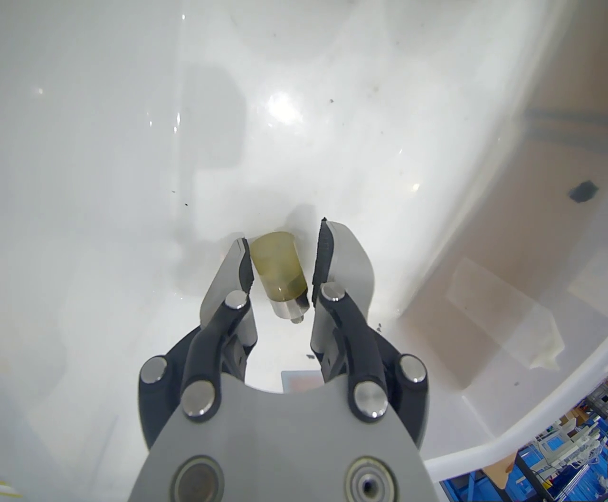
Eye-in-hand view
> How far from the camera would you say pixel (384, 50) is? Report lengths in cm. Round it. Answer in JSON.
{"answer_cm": 10}
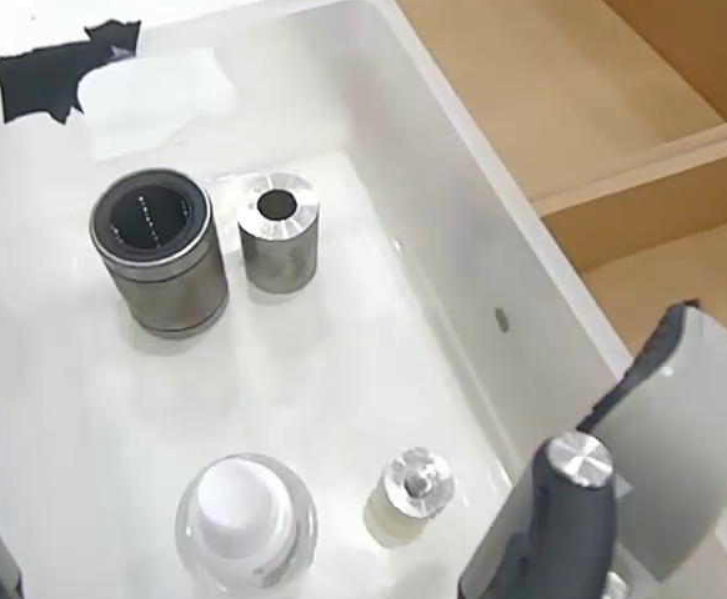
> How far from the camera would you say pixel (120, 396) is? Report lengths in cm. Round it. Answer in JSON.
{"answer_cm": 27}
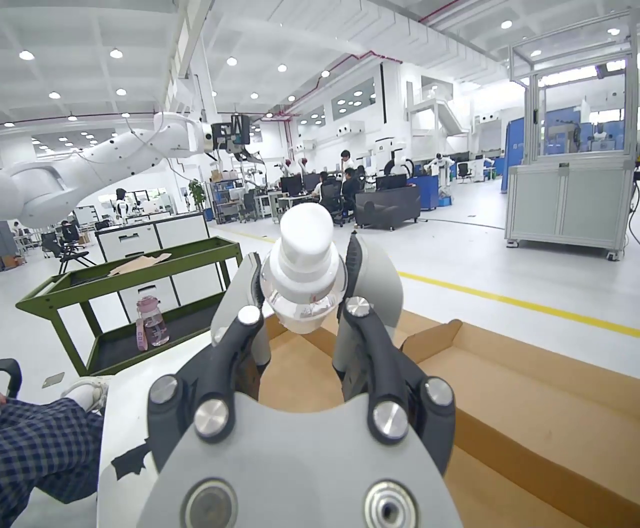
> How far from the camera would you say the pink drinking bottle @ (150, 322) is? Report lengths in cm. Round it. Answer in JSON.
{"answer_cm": 100}
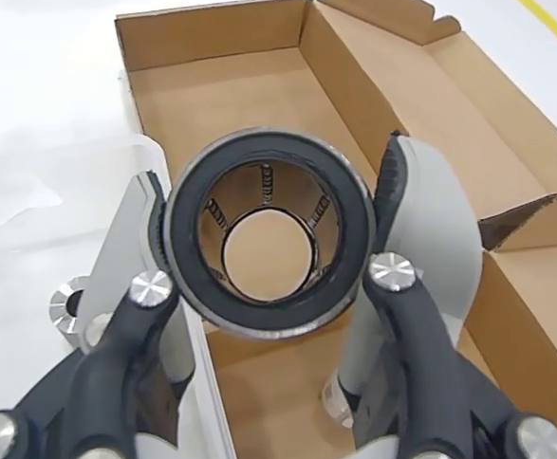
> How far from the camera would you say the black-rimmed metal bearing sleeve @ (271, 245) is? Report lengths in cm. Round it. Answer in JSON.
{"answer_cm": 37}
